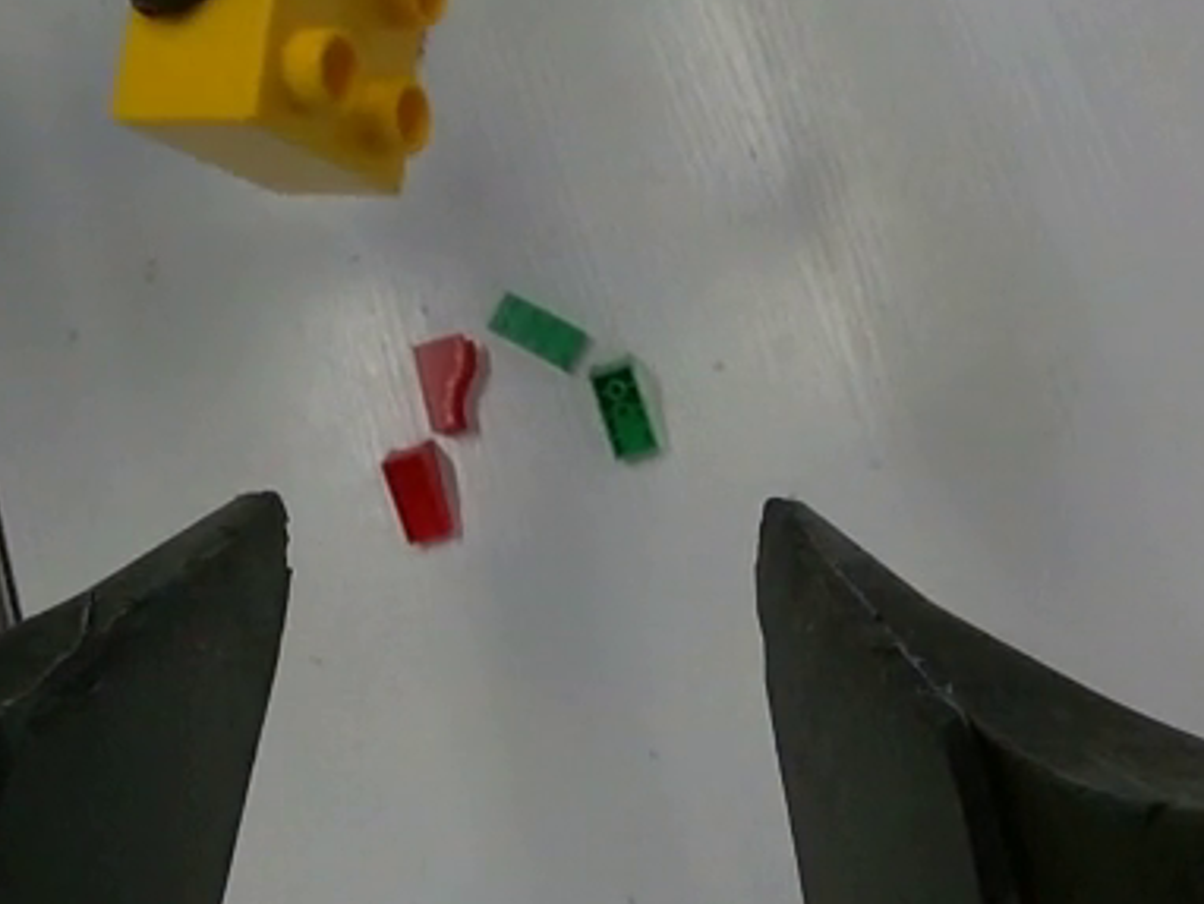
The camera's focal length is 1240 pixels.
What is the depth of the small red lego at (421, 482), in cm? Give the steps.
Actual span ≈ 3.5 cm
Endpoints: (409, 450), (443, 541)
Apparent span = √((443 − 409)² + (541 − 450)²) = 97 px
Distance = focal length × actual span ÷ apparent span = 1240 × 3.5 ÷ 97 = 44.7 cm
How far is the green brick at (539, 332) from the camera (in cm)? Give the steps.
Actual span ≈ 3.6 cm
Endpoints: (496, 309), (582, 355)
Apparent span = √((582 − 496)² + (355 − 309)²) = 98 px
Distance = focal length × actual span ÷ apparent span = 1240 × 3.6 ÷ 98 = 45.6 cm
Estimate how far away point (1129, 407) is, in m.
0.410
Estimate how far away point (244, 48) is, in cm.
12.8
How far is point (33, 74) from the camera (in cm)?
50.6
